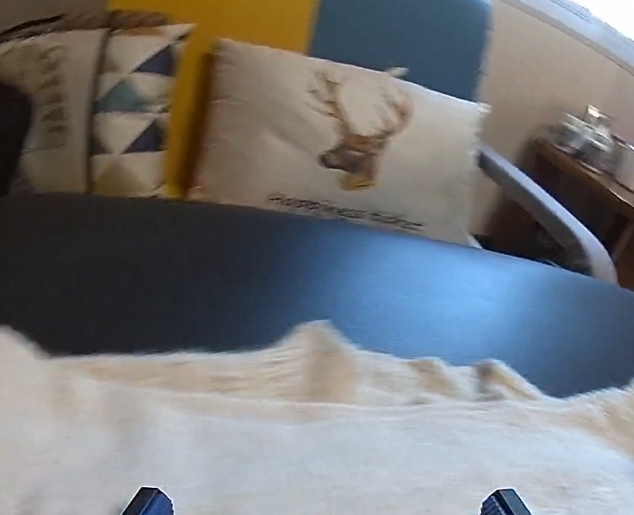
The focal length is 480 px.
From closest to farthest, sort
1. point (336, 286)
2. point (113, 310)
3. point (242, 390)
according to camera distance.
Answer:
point (242, 390), point (113, 310), point (336, 286)

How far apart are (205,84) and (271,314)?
63.7 cm

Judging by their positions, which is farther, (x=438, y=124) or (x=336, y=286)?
(x=438, y=124)

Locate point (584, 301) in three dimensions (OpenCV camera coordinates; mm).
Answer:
(264, 32, 419)

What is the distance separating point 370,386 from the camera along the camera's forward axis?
219 millimetres

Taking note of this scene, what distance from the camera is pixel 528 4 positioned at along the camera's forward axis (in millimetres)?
1099

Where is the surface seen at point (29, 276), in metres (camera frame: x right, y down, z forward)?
(-0.181, 0.003, 0.263)

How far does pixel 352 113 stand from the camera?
0.76 m

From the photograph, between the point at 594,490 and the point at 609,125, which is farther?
the point at 609,125

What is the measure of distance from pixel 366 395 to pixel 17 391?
6.16 inches

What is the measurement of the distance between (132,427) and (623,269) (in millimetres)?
1119

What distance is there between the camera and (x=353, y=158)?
0.77 metres

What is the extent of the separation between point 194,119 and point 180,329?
632mm

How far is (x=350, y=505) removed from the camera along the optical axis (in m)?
0.15

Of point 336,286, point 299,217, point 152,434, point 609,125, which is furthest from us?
point 609,125

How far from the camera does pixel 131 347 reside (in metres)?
0.23

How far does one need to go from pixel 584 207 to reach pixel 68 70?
53.77 inches

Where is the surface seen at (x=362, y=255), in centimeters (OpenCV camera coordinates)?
(3.5, -0.2, 36.9)

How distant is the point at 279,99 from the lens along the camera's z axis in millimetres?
739

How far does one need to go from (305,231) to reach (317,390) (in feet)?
0.64

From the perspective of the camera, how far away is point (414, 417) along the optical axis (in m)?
0.20

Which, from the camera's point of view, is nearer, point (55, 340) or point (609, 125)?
point (55, 340)

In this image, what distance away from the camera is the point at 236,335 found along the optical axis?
255 mm
